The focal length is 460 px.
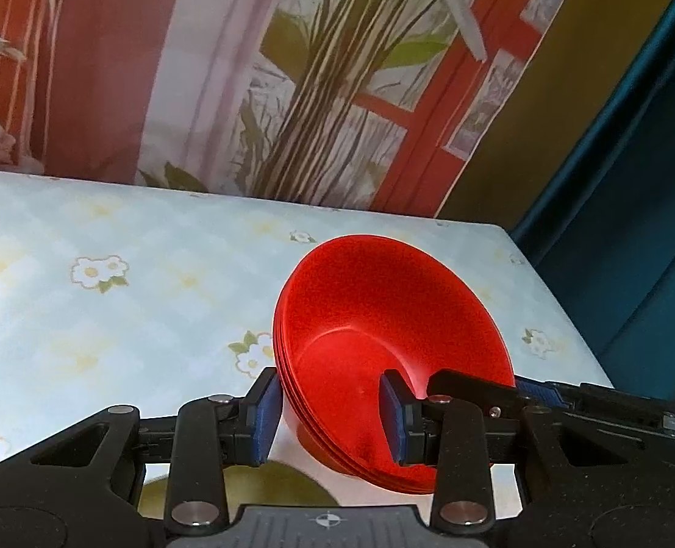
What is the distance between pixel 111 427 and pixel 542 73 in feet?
2.067

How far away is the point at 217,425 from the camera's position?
3.68 inches

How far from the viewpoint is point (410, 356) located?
23.0cm

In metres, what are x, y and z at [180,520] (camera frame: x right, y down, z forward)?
(-0.023, 0.037, 0.059)

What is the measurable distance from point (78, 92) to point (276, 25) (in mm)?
211

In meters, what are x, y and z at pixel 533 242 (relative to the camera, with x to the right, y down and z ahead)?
(0.342, -0.055, 0.744)

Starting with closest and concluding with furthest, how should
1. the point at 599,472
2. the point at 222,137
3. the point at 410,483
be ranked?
the point at 599,472 → the point at 410,483 → the point at 222,137

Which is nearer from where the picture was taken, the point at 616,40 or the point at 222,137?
the point at 222,137

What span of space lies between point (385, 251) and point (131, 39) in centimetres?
33.8

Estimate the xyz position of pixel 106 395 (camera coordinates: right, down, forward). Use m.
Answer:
(-0.143, 0.075, 0.251)

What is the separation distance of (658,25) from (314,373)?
74.9cm

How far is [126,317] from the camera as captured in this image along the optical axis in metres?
0.298

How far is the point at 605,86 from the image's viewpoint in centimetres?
59.7

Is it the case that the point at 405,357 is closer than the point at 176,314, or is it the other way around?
the point at 405,357

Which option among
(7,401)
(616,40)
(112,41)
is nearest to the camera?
(7,401)

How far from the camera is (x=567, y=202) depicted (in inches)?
27.09

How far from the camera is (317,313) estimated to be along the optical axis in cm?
21.0

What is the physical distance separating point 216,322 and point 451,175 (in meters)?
0.384

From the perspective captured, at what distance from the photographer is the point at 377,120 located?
0.493 meters

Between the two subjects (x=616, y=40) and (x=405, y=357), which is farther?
(x=616, y=40)

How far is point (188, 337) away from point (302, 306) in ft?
0.492

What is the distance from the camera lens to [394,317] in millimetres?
231

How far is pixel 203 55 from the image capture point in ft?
1.305
